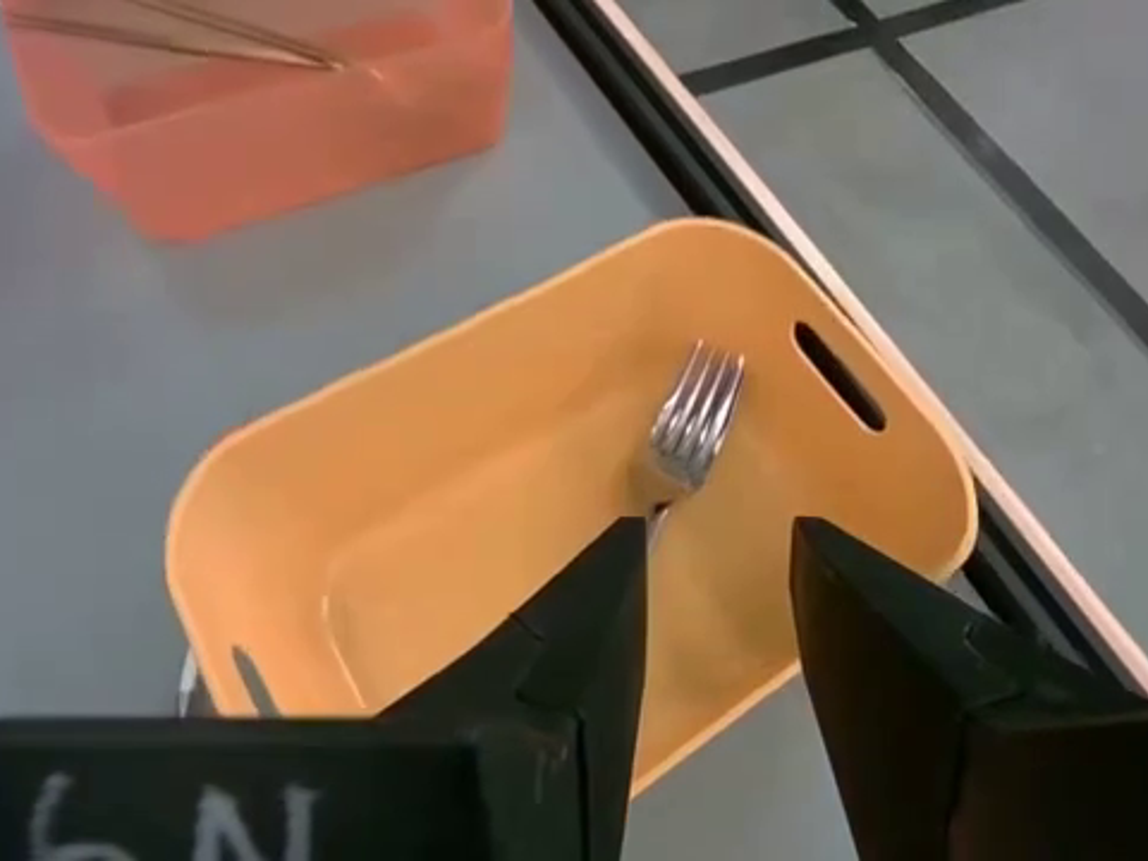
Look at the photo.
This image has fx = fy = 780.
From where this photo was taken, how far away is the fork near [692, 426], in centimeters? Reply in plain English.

Measured from the camera, the fork near [692, 426] is 29.7 centimeters away.

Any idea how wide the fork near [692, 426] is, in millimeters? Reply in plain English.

The real-world width of the fork near [692, 426] is close to 27 millimeters.

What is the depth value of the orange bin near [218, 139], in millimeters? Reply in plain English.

In camera coordinates, the orange bin near [218, 139] has a depth of 303 millimeters.

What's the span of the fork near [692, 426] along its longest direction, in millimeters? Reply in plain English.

At its longest, the fork near [692, 426] measures roughly 67 millimeters.

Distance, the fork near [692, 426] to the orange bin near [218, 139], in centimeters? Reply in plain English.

In the real scene, the fork near [692, 426] and the orange bin near [218, 139] are separated by 21.8 centimeters, point to point.

